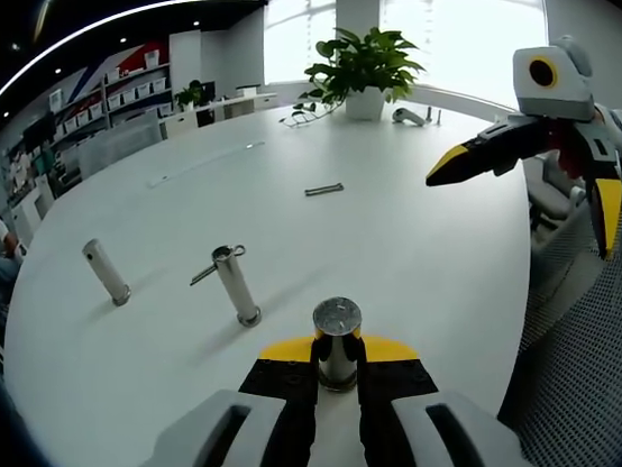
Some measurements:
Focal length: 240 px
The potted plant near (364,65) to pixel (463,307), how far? It's about 75.8 cm.
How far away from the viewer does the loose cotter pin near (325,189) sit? 31.4 cm, roughly.
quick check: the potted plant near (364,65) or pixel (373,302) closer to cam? It's pixel (373,302).
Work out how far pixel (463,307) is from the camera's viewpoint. Approximately 15.2 cm.
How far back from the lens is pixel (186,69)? Depth: 348.9 cm.
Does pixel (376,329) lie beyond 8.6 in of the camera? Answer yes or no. no
